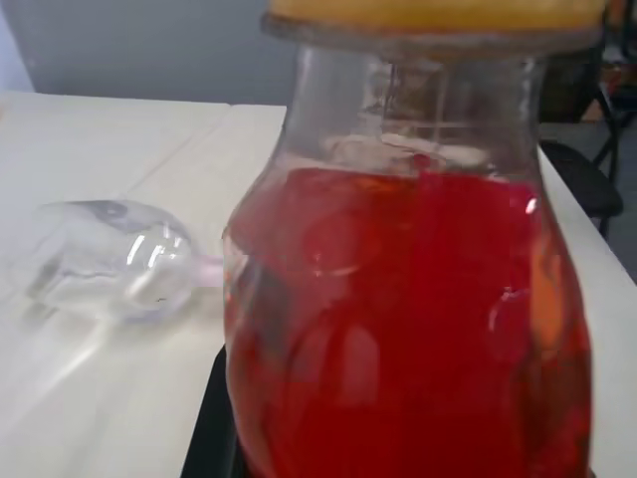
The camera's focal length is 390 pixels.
nearest pick (point x=76, y=425, point x=213, y=425) = point x=213, y=425
distance point x=62, y=451 to point x=76, y=425 (centimetres) = 1
camera range to point x=16, y=355 (centimetres) = 20
point x=148, y=312 depth estimate (centimetres) = 20
